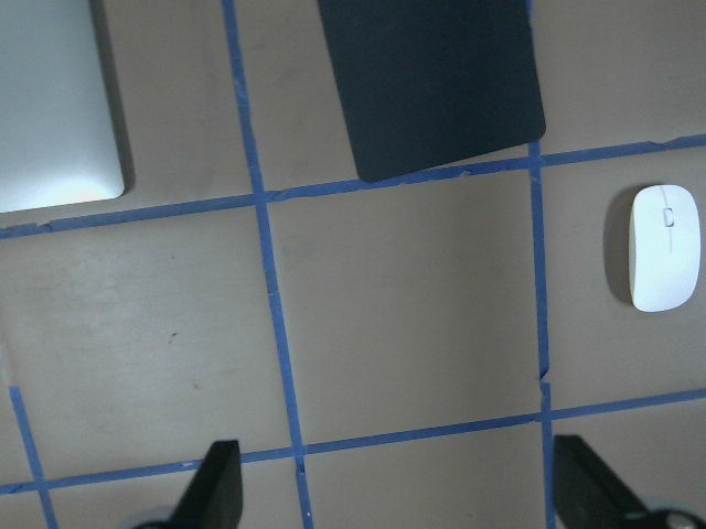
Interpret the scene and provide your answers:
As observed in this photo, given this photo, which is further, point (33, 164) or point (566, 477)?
point (33, 164)

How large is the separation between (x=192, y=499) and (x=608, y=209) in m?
0.437

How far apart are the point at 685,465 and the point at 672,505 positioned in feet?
0.148

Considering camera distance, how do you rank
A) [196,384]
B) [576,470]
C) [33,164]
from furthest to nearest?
[196,384] > [33,164] > [576,470]

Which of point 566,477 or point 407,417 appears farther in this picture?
point 407,417

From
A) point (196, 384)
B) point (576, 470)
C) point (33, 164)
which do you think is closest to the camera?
point (576, 470)

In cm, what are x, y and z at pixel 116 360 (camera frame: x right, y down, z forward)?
(-21.5, 8.7, 46.1)

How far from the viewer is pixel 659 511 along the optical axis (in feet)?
0.347

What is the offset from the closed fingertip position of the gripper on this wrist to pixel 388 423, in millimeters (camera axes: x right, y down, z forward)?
(20, 93, 324)

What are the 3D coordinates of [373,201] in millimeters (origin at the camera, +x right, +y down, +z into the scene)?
(16, -55, 442)

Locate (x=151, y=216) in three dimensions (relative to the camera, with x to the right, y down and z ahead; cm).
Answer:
(-17.3, -4.1, 43.6)

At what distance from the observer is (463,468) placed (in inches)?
19.56

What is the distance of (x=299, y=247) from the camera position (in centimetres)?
44.7

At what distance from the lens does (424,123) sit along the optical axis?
0.431 m

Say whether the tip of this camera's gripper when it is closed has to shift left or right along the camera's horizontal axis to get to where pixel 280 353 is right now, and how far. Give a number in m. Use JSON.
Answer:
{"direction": "left", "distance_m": 0.079}

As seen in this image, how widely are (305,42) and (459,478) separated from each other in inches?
16.61

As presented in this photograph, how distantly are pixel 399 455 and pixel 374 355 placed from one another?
105 millimetres

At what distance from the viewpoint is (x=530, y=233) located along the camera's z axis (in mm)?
453

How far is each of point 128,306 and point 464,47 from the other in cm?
36.2

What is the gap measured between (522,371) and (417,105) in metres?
0.261

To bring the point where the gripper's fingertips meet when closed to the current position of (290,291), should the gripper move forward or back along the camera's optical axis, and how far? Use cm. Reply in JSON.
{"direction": "forward", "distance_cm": 29.5}

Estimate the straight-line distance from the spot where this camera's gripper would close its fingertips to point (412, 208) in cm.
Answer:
30.6

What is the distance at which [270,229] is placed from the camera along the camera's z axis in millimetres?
443

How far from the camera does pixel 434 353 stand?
1.548 ft

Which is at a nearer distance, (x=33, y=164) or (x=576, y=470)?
(x=576, y=470)

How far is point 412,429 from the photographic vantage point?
486mm

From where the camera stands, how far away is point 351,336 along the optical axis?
0.465 meters
